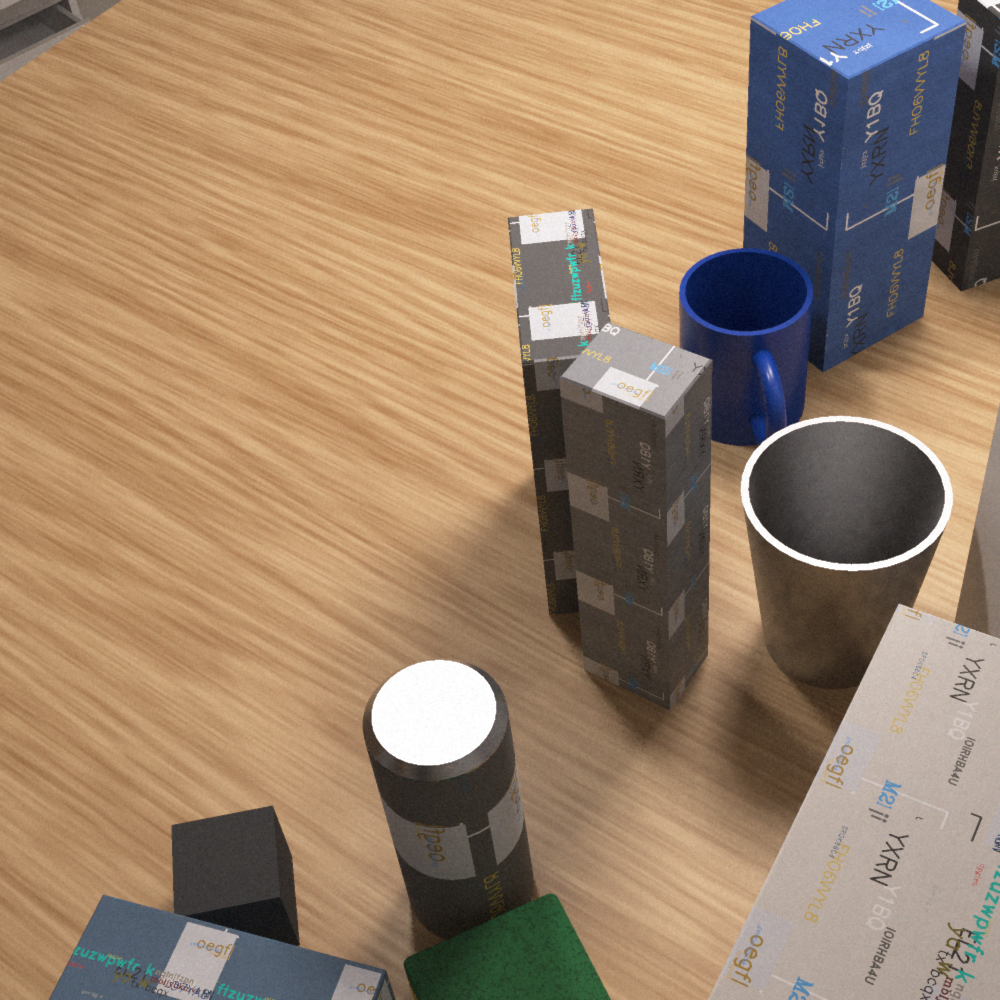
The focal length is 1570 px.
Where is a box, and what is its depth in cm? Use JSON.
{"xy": [640, 508], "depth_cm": 62.0}
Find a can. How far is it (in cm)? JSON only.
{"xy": [450, 792], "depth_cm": 55.6}
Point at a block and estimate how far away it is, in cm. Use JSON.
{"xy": [236, 874], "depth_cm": 63.1}
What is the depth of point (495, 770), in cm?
56.4
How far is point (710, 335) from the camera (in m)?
0.77
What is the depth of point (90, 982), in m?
0.58
